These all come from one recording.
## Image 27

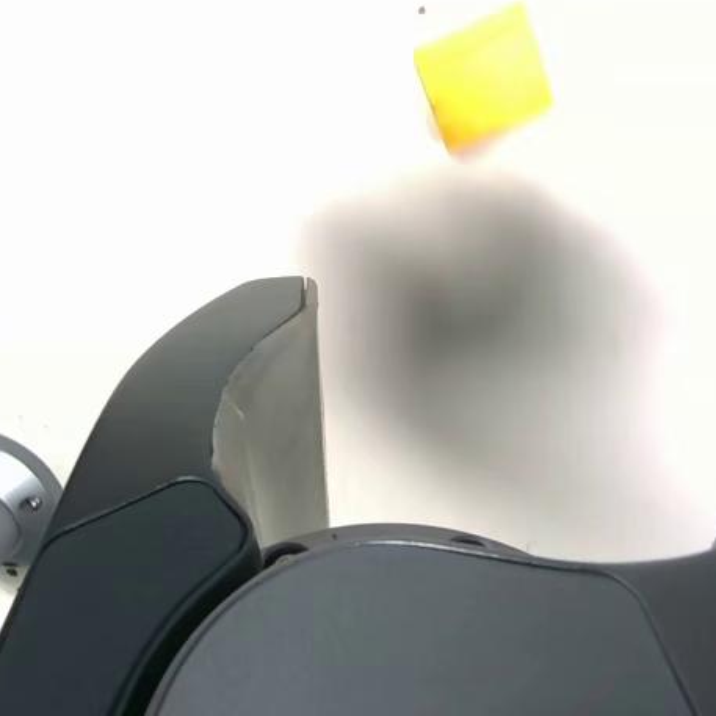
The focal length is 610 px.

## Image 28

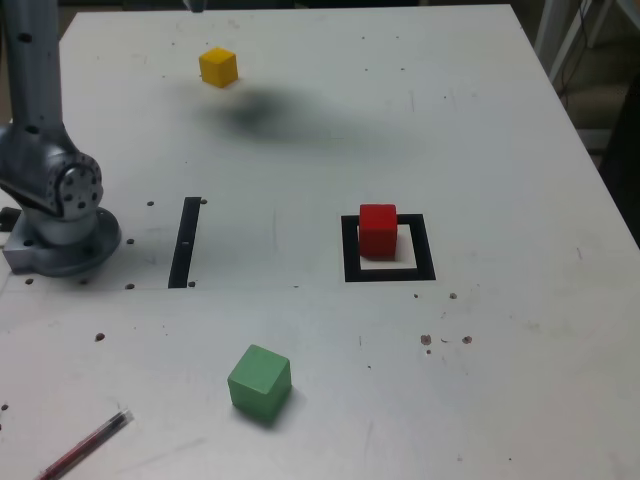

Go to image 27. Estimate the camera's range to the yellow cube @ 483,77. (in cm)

About 23.5 cm from the camera.

